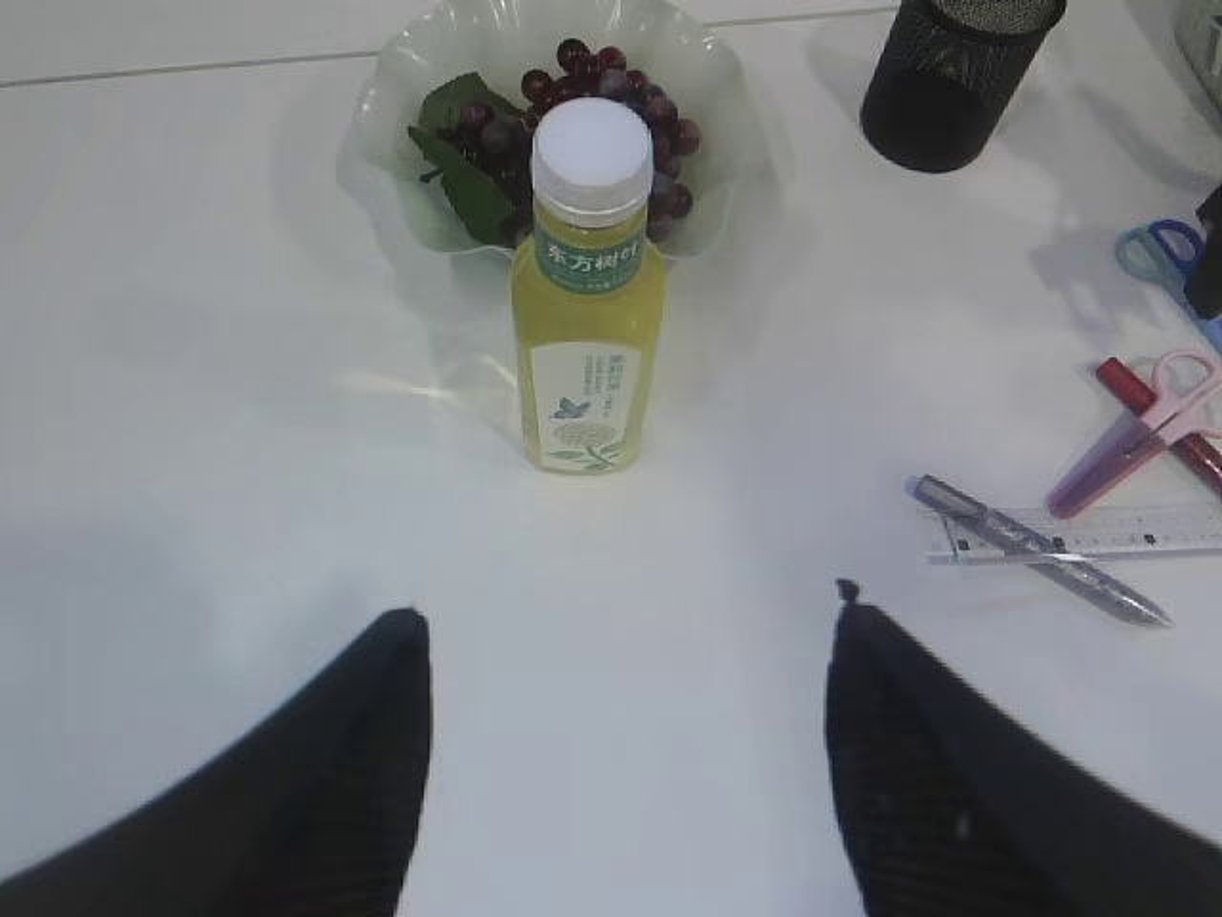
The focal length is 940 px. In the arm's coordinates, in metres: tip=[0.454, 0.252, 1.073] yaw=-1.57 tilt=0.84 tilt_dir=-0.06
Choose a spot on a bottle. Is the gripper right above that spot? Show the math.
Bottle: pixel (589, 287)
Spot straight below the gripper: (565, 833)
Gap right in the picture ≈ -0.001 m
Gap up in the picture ≈ 0.173 m
Picture right, in the arm's axes = (cos(yaw), sin(yaw)) = (cos(-1.57), sin(-1.57)) = (0.001, -1.000)
Picture up, in the arm's axes = (-sin(yaw), cos(yaw)) = (1.000, 0.001)
Move = gap right × picture right + gap up × picture up = -0.001 × (0.001, -1.000) + 0.173 × (1.000, 0.001) = (0.173, 0.001) m
Goal = tip + move = (0.454, 0.252) + (0.173, 0.001) = (0.627, 0.253) m
Distance to move = √(0.173² + 0.001²) = 0.173 m
Lined up (within 0.02 m)? 0.173 ≥ 0.02, so no
